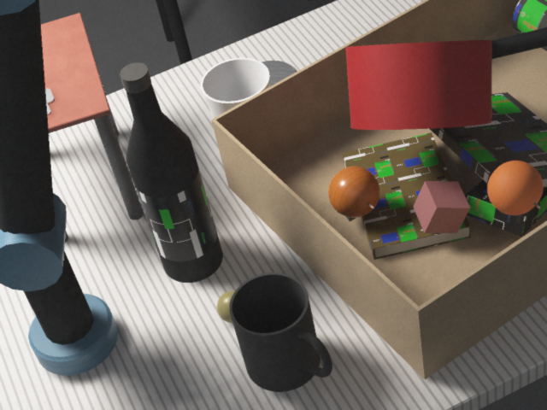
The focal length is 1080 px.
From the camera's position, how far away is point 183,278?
130.9cm

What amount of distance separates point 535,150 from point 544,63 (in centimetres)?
23.4

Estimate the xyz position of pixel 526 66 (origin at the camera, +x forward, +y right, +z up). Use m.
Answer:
(1.493, 0.350, 0.193)

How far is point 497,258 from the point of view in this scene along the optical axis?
43.82 inches

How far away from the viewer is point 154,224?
125.1 cm

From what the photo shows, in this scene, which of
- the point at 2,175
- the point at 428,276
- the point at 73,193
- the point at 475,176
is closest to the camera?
the point at 2,175

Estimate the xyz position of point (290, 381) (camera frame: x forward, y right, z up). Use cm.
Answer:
(117.1, 1.8, -19.2)

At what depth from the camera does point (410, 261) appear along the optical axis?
128.0cm

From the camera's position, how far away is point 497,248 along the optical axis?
1274 millimetres

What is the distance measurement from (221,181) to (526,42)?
0.436 meters

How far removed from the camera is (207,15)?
2.836 m

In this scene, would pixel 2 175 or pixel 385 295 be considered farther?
pixel 385 295

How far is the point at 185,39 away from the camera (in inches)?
91.84

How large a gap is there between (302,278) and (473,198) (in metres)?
0.224

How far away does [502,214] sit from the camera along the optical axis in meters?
1.253

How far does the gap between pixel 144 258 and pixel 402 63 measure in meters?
0.413

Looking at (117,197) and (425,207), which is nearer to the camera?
(425,207)
